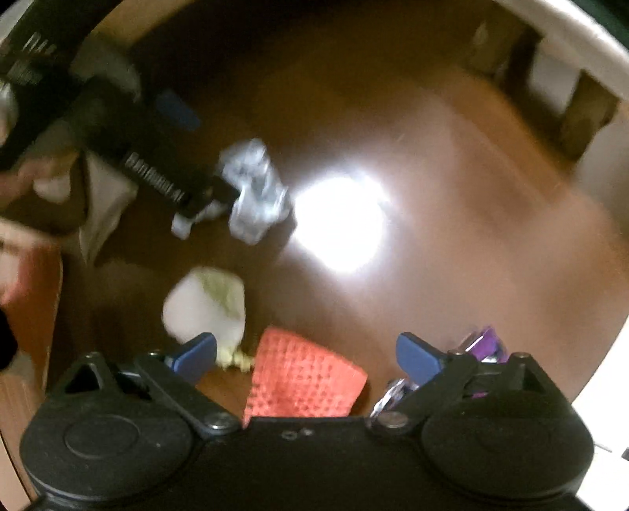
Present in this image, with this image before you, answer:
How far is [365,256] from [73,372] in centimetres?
25.2

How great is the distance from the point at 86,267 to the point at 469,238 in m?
0.51

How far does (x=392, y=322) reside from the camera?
262mm

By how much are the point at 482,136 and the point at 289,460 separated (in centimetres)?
36.1

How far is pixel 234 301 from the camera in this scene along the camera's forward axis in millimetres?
271

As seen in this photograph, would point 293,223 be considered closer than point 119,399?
No

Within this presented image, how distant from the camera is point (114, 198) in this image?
0.31 meters

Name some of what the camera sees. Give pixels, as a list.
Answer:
- purple foil wrapper (483, 346)

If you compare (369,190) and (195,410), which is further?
(369,190)

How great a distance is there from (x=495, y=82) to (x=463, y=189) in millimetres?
197

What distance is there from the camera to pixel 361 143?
30.1cm

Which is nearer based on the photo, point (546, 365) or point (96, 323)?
point (546, 365)

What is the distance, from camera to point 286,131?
32.2 centimetres

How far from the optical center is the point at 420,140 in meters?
0.29

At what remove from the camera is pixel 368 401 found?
0.25m

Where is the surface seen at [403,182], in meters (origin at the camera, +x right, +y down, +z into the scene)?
(0.095, -0.090, 0.284)

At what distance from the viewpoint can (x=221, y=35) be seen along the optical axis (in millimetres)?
384

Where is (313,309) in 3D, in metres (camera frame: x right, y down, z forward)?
(0.002, 0.039, 0.279)
